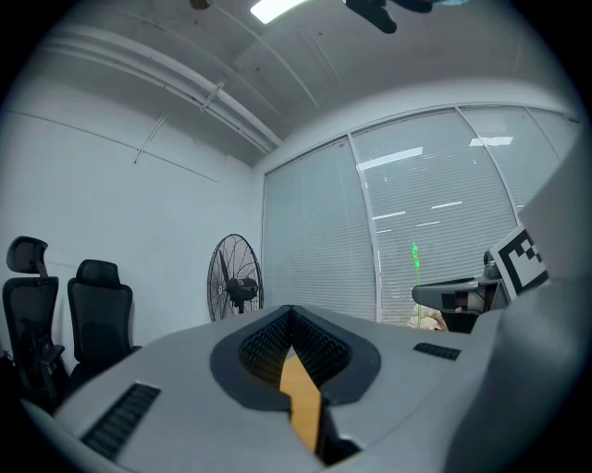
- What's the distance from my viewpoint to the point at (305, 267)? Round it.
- 1.2 m.
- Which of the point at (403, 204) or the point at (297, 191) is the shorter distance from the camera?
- The point at (403, 204).
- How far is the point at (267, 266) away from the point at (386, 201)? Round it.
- 1.3 m.
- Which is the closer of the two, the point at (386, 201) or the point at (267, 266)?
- The point at (386, 201).
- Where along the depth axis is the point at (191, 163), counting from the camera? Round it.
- 1.3 m.
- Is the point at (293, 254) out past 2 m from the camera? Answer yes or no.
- No.
